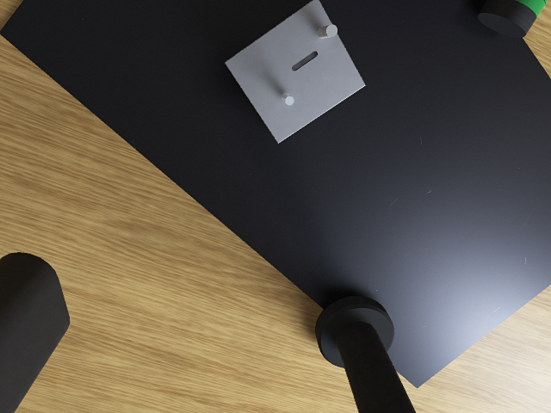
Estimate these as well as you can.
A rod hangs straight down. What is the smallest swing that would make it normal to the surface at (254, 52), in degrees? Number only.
0
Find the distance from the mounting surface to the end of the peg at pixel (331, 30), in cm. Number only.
4
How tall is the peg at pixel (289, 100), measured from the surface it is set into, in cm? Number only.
3
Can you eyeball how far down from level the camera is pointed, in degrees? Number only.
69
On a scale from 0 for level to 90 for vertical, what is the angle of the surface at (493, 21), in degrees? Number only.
90
